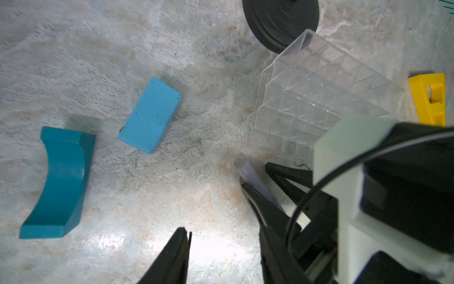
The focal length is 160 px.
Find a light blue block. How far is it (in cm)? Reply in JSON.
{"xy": [150, 115], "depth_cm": 13.5}
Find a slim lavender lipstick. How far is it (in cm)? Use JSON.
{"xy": [251, 174], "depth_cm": 18.8}
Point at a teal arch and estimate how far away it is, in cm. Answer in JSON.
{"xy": [61, 182], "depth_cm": 13.1}
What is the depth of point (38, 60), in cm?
13.5
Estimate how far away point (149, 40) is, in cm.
16.3
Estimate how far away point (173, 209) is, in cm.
16.6
